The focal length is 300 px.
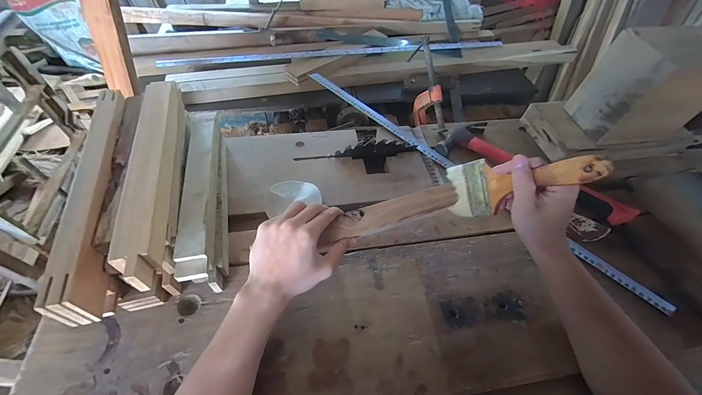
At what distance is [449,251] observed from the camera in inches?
18.34

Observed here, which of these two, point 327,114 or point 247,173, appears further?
point 327,114

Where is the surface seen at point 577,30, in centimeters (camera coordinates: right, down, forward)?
(153.8, -112.9, 202.4)

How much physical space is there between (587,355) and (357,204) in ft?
1.180

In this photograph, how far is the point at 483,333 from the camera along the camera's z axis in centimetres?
39.4

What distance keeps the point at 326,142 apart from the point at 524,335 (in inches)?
18.03

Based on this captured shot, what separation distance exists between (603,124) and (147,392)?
2.467 ft

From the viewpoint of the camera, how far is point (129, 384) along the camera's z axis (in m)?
0.342

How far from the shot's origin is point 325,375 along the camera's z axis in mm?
357

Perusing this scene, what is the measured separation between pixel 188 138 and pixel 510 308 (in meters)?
0.559

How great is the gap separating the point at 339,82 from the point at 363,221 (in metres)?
0.566

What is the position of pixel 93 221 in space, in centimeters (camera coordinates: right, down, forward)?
(-29.0, 2.7, 33.7)

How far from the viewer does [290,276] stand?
0.347 m

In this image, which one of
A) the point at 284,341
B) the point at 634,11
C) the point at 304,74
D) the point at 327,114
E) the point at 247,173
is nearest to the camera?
the point at 284,341

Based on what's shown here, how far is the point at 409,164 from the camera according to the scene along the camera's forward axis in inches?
22.71

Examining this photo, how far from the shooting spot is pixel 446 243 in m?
0.475

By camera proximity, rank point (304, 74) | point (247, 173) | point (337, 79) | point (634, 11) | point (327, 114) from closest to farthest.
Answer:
point (247, 173)
point (304, 74)
point (337, 79)
point (327, 114)
point (634, 11)

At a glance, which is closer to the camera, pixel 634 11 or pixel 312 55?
pixel 312 55

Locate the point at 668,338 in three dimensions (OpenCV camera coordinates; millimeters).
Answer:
(435, 193, 409)

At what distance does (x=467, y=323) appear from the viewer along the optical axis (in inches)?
15.79

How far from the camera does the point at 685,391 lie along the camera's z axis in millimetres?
310

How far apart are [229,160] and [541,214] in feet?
1.654

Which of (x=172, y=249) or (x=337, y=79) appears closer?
(x=172, y=249)
